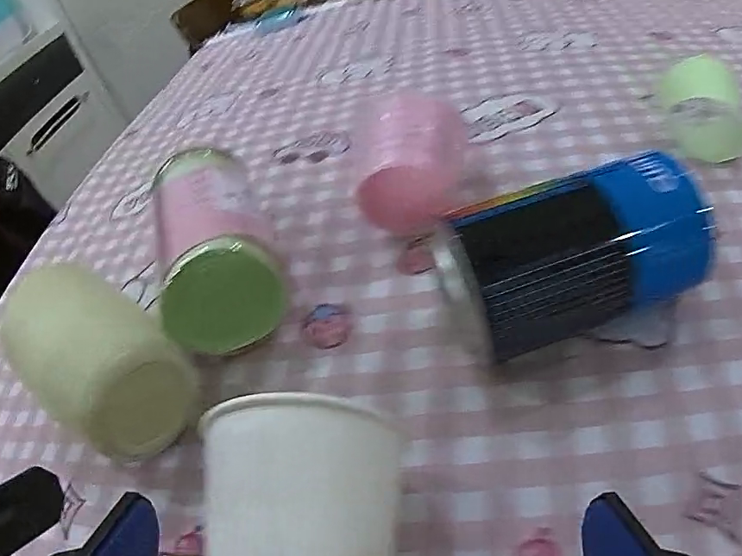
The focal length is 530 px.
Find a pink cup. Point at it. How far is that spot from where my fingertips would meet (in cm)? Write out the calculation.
Where the fingertips would meet: pixel (372, 496), depth ~ 12.9 cm
Pink cup: pixel (410, 164), depth ~ 25.8 cm
Forward = object depth - fingertip depth = 25.8 - 12.9 = 12.9 cm
Right of the fingertips ~ 2.0 cm
Down from the fingertips ~ -13.0 cm
Total distance = sqrt(forward**2 + right**2 + down**2) = sqrt(12.9**2 + 2.0**2 + (-13.0)**2) = 18.4 cm
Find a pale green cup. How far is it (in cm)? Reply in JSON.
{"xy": [97, 360], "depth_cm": 20.7}
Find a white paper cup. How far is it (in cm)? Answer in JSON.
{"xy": [298, 546], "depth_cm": 14.4}
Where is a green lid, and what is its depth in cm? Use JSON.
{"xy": [213, 265], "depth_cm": 23.7}
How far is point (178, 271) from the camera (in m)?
0.233
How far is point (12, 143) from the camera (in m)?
1.086
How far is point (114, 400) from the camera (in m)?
0.209
